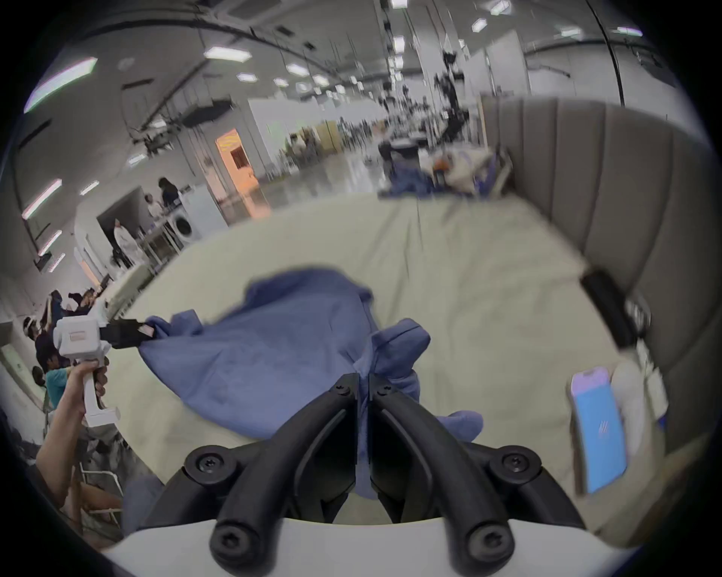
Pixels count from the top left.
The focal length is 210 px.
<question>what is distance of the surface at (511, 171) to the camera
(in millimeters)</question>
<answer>532 millimeters</answer>
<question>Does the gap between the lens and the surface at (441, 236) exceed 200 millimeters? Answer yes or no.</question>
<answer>yes</answer>
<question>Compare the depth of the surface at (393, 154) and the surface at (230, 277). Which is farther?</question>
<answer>the surface at (393, 154)</answer>
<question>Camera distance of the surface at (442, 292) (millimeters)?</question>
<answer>344 millimeters</answer>
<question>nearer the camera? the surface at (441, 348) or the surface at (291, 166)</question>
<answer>the surface at (441, 348)</answer>
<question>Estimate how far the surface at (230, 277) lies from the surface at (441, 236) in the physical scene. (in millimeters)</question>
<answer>616 millimeters</answer>
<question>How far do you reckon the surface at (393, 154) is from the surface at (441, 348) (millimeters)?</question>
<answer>3975 millimeters</answer>
